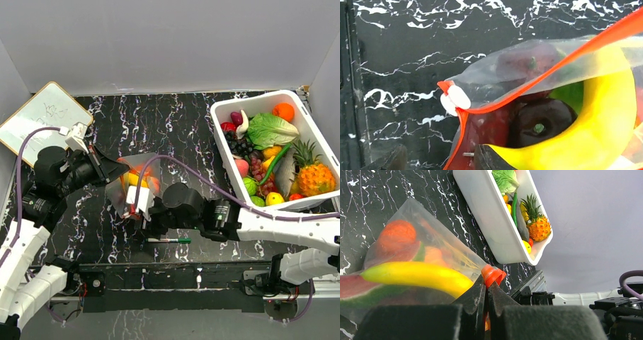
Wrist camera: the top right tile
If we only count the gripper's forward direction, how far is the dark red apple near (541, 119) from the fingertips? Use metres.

0.038 m

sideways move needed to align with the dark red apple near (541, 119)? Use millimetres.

73 mm to the right

